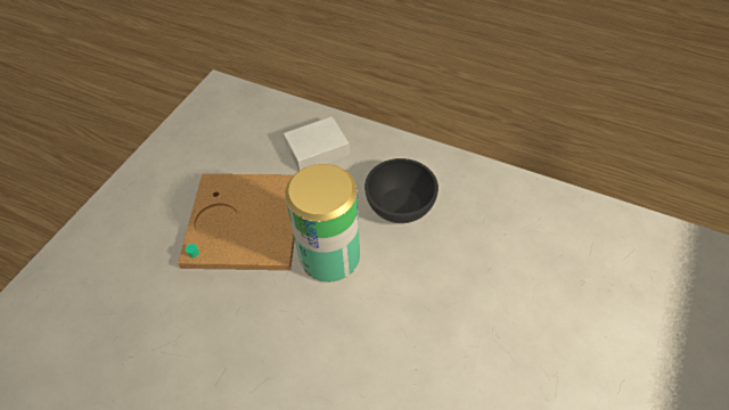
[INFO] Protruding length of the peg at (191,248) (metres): 0.010
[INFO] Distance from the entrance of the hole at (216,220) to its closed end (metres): 0.004
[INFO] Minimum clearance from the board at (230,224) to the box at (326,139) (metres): 0.011
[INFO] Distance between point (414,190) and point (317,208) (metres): 0.189
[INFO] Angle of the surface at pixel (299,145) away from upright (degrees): 89
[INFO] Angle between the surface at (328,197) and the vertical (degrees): 90
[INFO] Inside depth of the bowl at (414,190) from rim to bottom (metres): 0.033
